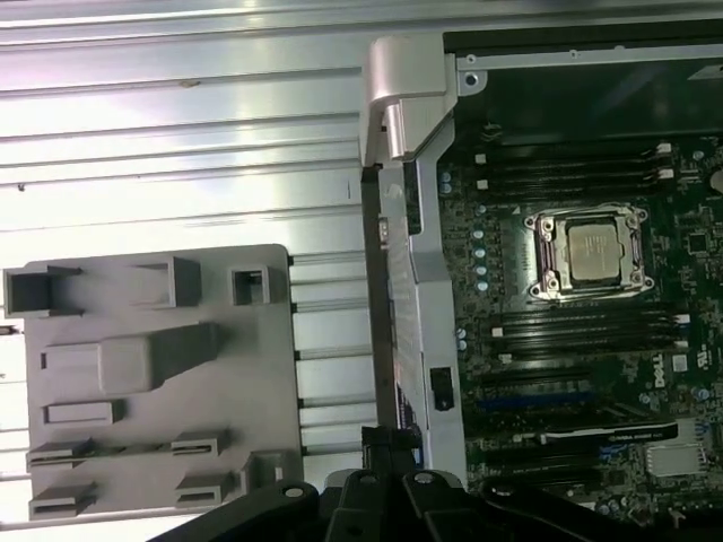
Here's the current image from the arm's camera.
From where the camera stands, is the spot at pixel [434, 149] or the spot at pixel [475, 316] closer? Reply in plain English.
Between the spot at pixel [434, 149] and the spot at pixel [475, 316], the one that comes first in depth is the spot at pixel [434, 149].
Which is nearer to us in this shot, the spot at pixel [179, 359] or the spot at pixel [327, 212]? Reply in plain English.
Between the spot at pixel [327, 212] and the spot at pixel [179, 359], the nearer to the camera turns out to be the spot at pixel [179, 359].
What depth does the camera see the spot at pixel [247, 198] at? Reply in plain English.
Relative to the camera, the spot at pixel [247, 198] sits at a depth of 37.6 cm.
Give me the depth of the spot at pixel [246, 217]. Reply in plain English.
The spot at pixel [246, 217] has a depth from the camera of 37.6 cm.
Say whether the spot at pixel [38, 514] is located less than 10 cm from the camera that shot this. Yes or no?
no
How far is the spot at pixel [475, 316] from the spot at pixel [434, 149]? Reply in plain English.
The vector from the spot at pixel [475, 316] to the spot at pixel [434, 149] has a length of 17.2 cm.
